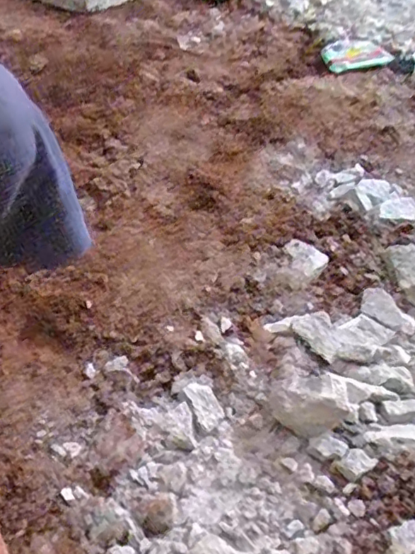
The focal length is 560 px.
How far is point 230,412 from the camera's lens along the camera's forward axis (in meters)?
0.65

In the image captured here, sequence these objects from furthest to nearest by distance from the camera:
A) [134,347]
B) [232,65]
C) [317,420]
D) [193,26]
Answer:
[193,26] → [232,65] → [134,347] → [317,420]

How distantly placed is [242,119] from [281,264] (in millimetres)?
445

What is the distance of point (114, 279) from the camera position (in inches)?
30.17

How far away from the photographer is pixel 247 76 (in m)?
1.31

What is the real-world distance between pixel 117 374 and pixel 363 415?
0.964ft

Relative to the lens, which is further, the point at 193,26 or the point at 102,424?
the point at 193,26

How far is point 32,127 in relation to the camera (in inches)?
15.24

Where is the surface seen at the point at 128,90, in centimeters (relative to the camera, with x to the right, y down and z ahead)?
(-16.1, -37.9, 114.4)

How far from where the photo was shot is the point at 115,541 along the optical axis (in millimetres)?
524

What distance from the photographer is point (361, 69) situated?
1511 mm

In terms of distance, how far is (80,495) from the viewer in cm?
54.0

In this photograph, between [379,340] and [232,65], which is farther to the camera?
[232,65]

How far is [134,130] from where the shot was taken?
1057 mm

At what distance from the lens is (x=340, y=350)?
722 mm

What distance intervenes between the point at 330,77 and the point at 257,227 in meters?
0.64

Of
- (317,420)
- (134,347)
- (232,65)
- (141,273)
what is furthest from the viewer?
(232,65)

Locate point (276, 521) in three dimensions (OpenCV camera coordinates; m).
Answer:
(0.070, 0.247, 0.563)

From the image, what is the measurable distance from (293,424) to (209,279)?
26.7 centimetres

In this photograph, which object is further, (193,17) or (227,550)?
(193,17)

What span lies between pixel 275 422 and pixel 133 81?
808mm

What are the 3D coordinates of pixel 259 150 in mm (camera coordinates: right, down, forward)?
(102, -247, 1108)

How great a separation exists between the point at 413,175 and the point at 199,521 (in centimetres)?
84.0
